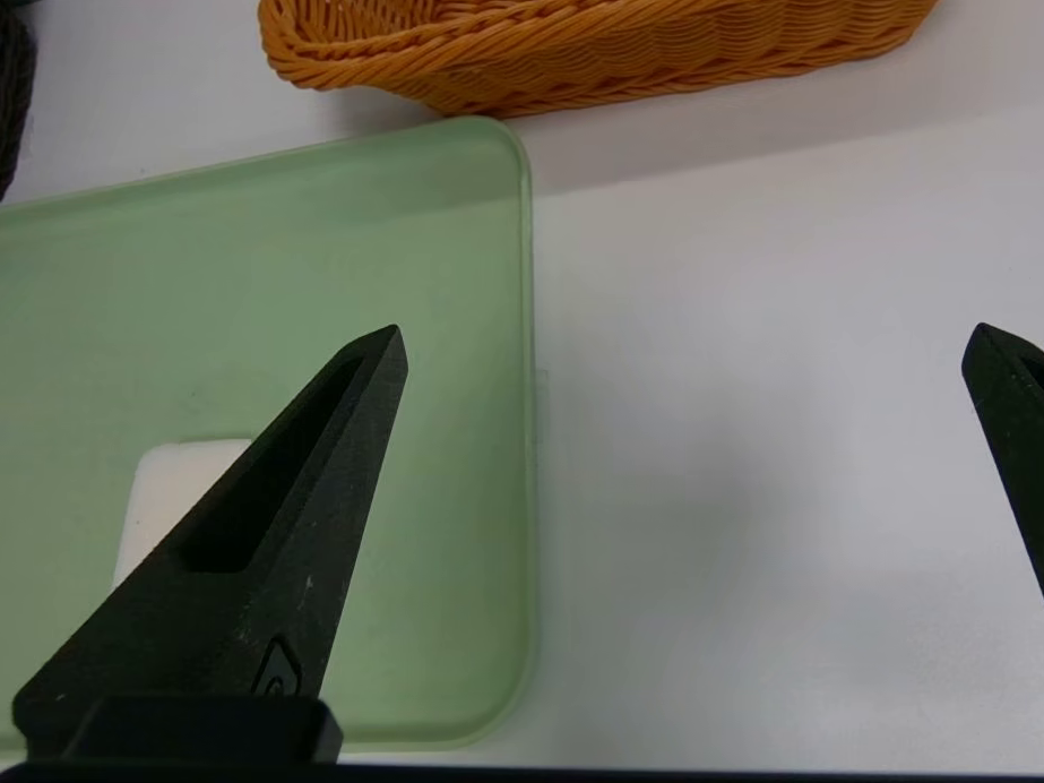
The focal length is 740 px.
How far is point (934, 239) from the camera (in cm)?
29.2
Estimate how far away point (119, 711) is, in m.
0.06
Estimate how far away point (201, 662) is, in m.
0.06
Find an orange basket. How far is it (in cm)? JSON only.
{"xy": [439, 34], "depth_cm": 26.4}
